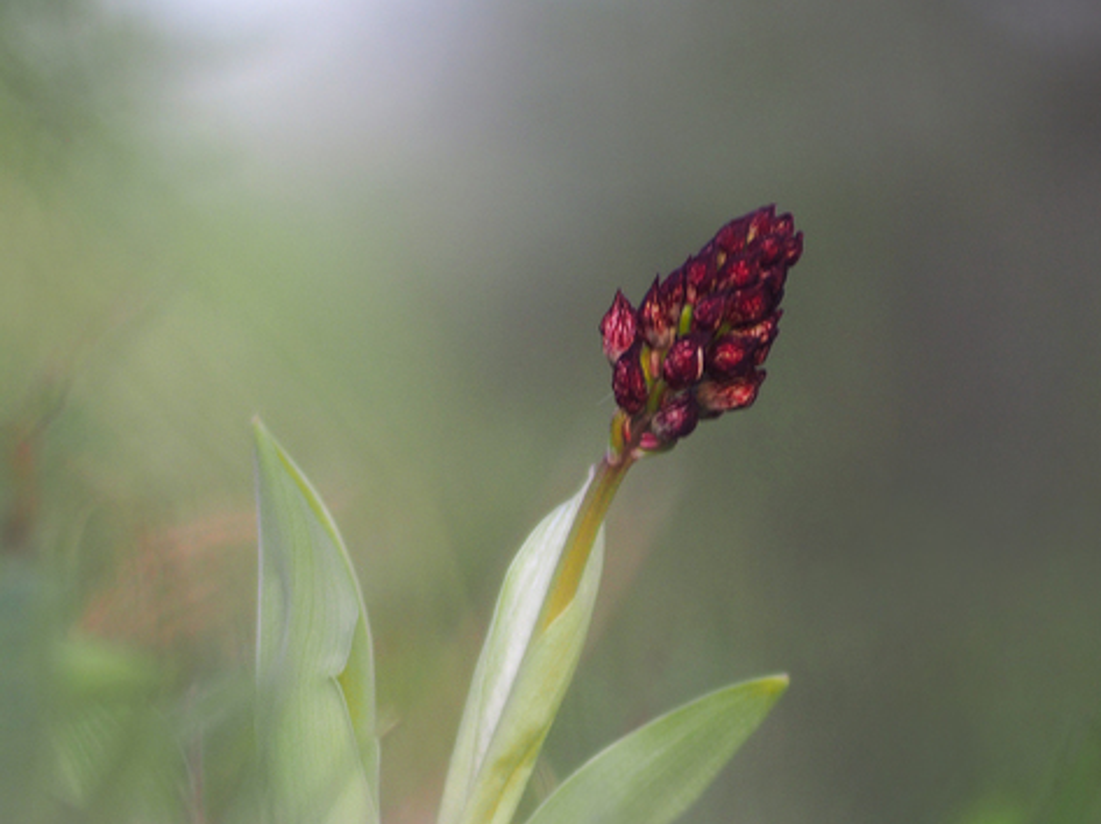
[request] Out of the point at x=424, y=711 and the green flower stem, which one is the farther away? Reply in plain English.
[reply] The point at x=424, y=711 is deeper.
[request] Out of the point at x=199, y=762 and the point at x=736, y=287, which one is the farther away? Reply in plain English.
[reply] The point at x=736, y=287 is deeper.
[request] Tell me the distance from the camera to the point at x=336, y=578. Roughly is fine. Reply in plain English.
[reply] 10 in, roughly.
